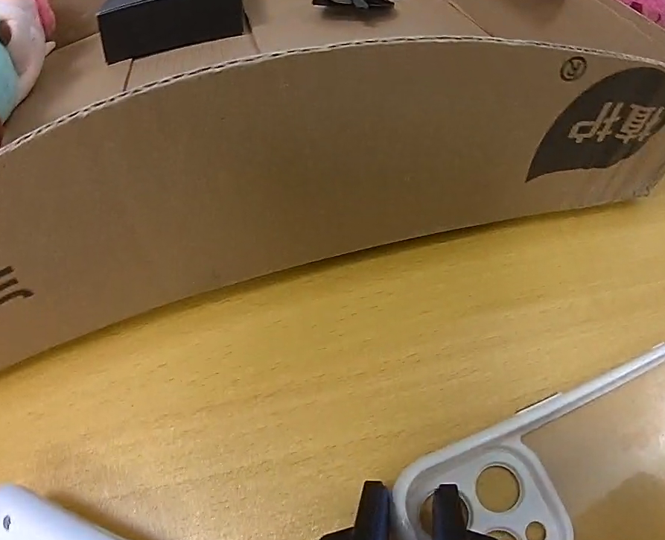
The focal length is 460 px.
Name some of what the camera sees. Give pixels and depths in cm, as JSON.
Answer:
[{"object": "phone case", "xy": [631, 455], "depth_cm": 11.7}]

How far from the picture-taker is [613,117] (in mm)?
134

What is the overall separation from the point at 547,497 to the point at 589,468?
18mm

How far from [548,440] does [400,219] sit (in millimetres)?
88

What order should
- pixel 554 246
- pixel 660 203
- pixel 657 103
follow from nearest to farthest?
1. pixel 657 103
2. pixel 554 246
3. pixel 660 203

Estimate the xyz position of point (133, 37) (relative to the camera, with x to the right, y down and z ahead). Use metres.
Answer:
(-0.141, -0.167, 0.268)

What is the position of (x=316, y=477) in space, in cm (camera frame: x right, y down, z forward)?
(-0.6, 5.8, 11.9)

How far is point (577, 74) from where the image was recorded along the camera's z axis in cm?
11.5

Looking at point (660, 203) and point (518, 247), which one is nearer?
point (518, 247)

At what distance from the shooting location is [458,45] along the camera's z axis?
10.2cm

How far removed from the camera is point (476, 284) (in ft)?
0.525

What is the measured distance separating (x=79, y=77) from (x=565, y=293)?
13.04 inches

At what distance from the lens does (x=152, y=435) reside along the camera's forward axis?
0.419 feet

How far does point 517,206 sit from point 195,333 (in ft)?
0.417

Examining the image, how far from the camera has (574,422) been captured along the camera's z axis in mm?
125

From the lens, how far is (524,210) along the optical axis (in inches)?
6.73

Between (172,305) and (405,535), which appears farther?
(172,305)

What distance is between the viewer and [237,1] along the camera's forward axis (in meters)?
0.272
